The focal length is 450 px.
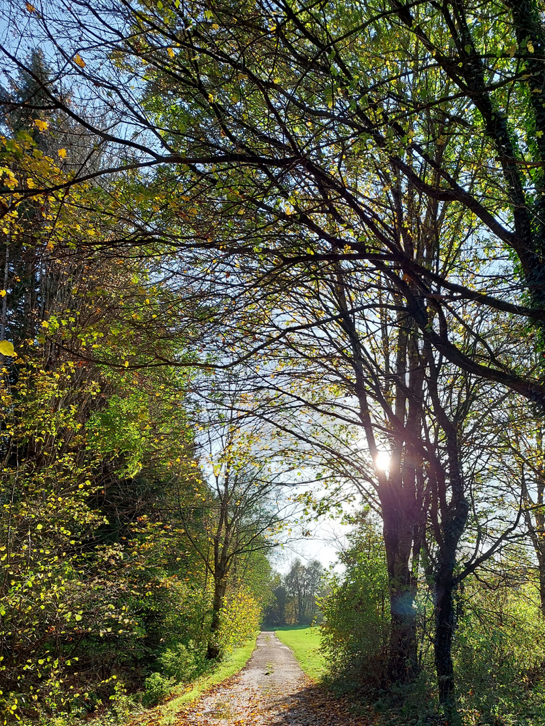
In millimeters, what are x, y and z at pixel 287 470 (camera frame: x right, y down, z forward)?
(334, 2383, 10031)

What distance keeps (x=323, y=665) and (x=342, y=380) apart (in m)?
8.78

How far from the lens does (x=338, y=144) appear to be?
4242 mm

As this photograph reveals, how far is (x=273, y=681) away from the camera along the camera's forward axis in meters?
13.1

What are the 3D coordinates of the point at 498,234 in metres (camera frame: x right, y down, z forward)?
(2.48, -1.41, 4.99)

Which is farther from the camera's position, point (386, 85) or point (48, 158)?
point (386, 85)

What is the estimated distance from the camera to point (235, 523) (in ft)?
58.9

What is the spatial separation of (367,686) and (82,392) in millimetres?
10026

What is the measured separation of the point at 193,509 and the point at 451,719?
41.0 ft

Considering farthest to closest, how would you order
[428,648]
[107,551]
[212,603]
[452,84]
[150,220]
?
[212,603], [107,551], [428,648], [452,84], [150,220]

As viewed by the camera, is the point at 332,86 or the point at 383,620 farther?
the point at 383,620

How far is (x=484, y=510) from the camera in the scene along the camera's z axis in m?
7.83

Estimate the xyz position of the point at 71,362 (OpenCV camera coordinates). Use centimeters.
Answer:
(-402, -1, 911)

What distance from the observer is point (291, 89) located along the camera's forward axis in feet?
14.8

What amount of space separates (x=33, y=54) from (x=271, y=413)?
5.89 m

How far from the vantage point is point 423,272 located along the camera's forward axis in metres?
4.39

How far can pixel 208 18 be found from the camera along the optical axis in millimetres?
3596

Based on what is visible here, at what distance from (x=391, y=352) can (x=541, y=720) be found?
657 centimetres

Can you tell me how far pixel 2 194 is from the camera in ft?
10.7

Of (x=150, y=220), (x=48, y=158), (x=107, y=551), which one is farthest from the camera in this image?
(x=107, y=551)

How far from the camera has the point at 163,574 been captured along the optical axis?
13.6m

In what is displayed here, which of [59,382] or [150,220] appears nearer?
[150,220]

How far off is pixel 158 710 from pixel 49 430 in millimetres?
6255
